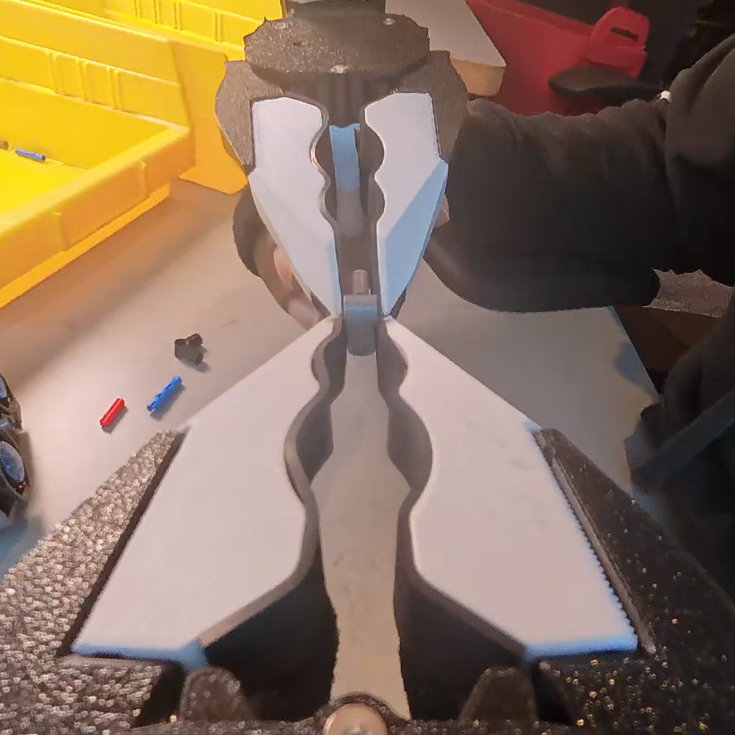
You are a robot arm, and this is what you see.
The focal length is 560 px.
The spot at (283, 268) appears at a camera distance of 20.9 centimeters.
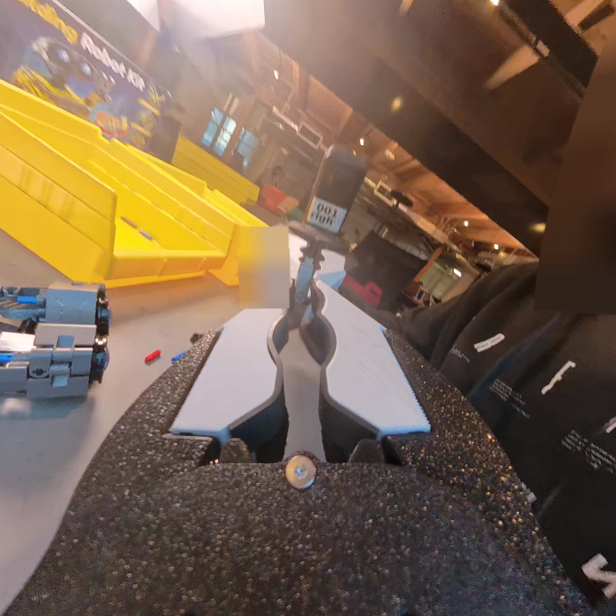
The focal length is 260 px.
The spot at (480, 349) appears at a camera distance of 28.2 centimeters.
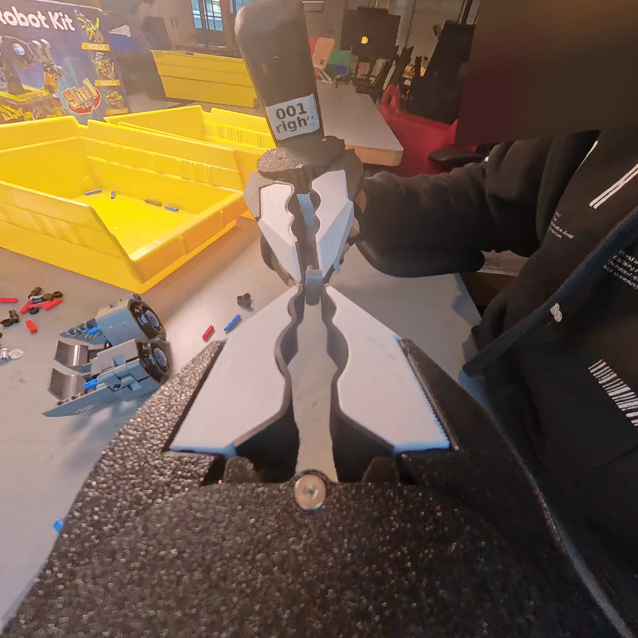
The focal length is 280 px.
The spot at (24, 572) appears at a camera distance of 14.3 centimeters.
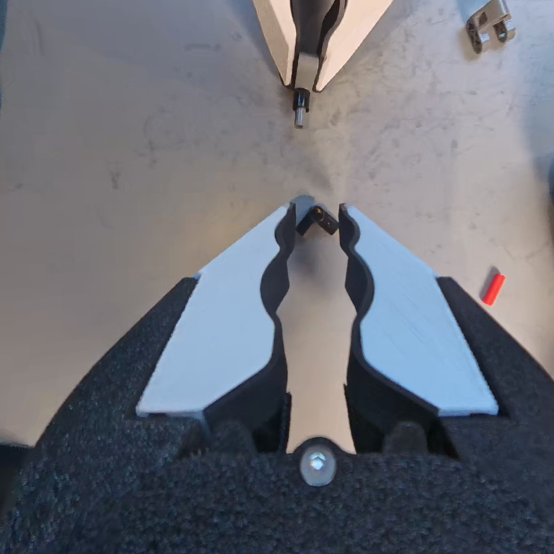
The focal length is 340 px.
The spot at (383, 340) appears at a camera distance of 7.6 centimeters.
